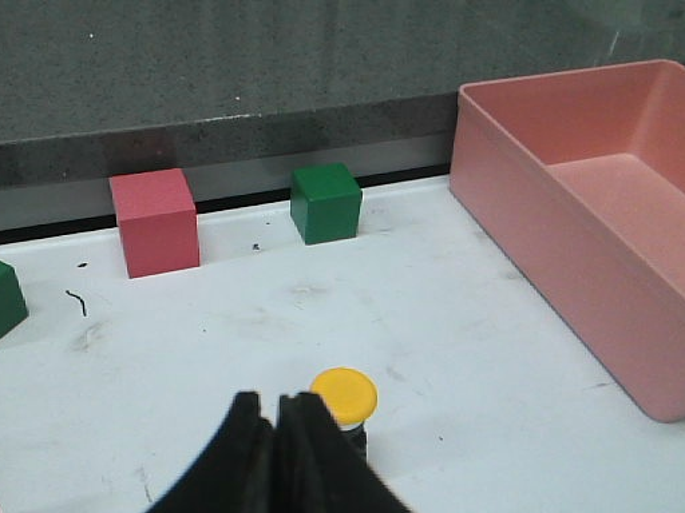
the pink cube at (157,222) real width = 6.0 cm
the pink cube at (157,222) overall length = 8.5 cm
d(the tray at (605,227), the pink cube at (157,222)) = 32.0 cm
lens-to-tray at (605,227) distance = 44.2 cm
